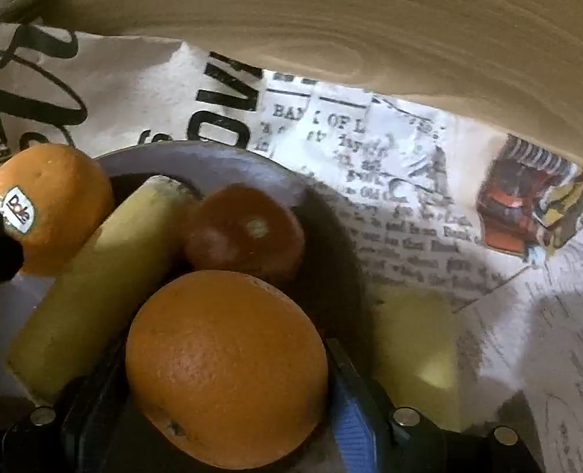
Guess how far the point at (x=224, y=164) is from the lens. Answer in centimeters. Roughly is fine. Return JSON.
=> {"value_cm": 19}
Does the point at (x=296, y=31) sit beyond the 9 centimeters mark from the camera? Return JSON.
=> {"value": true}
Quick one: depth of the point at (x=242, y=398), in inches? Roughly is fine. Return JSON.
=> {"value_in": 3}
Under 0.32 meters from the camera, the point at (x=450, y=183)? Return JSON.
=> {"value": true}
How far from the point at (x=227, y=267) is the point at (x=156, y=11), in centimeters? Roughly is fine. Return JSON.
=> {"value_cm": 20}
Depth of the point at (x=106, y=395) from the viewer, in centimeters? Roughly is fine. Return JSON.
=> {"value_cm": 7}
